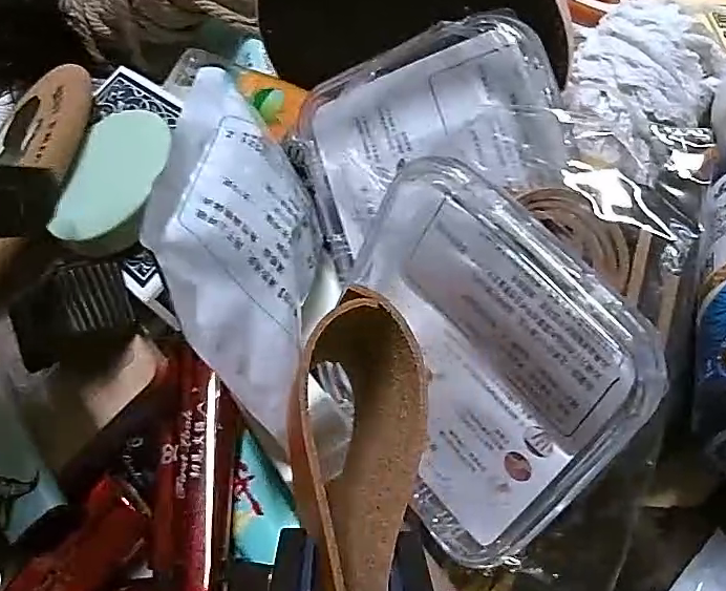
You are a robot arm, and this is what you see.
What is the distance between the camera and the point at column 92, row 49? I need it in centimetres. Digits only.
25.7
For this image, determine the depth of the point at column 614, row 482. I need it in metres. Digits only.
0.135
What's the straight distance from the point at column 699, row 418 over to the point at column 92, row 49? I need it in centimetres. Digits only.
26.9
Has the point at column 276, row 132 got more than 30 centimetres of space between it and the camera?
no
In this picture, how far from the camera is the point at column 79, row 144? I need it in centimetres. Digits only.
19.0
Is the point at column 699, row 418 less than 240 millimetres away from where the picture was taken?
yes
